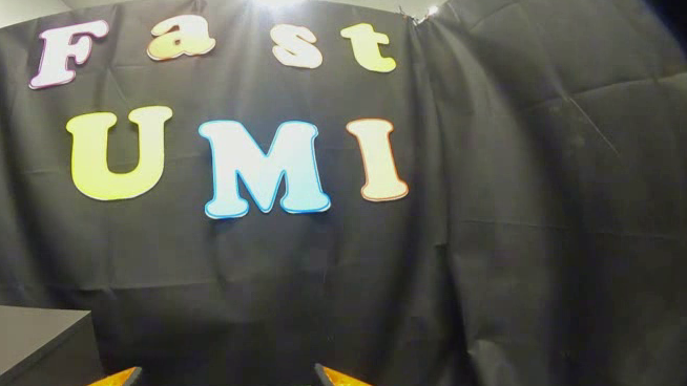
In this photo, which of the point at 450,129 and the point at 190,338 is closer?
the point at 190,338

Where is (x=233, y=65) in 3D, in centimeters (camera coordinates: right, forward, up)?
(-31.3, 99.1, 47.6)

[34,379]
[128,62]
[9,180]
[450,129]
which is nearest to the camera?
[34,379]

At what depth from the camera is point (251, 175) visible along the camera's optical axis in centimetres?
87.7

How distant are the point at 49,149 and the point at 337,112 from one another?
2.932 ft

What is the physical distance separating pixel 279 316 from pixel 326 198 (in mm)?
391

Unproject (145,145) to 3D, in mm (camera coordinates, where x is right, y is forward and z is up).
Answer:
(-534, 834, 170)

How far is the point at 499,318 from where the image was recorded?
85.4 cm

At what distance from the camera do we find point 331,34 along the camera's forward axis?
119.7 cm

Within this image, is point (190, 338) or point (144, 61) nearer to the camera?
point (190, 338)

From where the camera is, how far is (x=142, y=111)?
0.856m

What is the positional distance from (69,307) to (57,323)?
52.7 centimetres

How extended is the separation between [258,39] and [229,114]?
0.372m

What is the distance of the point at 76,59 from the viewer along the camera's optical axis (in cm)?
81.0

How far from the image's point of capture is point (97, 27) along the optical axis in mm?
863

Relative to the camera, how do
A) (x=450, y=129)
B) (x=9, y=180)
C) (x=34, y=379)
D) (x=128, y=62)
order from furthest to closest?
(x=450, y=129), (x=128, y=62), (x=9, y=180), (x=34, y=379)

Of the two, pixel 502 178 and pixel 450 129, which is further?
pixel 450 129

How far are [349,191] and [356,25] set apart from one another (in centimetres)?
81.4

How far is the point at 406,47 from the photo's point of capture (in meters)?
1.303

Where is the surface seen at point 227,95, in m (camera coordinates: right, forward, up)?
(-0.324, 0.954, 0.343)

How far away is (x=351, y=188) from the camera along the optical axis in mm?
1032

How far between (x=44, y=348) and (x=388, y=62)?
137.5 centimetres

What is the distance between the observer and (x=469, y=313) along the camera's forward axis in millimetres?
915
